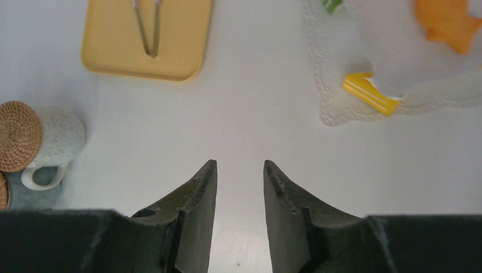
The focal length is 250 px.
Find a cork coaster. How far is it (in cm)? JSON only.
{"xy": [20, 127], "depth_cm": 33.6}
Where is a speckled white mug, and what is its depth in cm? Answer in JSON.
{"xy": [62, 145], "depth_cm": 36.5}
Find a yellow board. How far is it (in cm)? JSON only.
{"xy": [114, 55], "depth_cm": 41.4}
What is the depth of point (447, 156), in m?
0.312
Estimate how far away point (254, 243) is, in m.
0.359
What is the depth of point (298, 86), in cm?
35.3
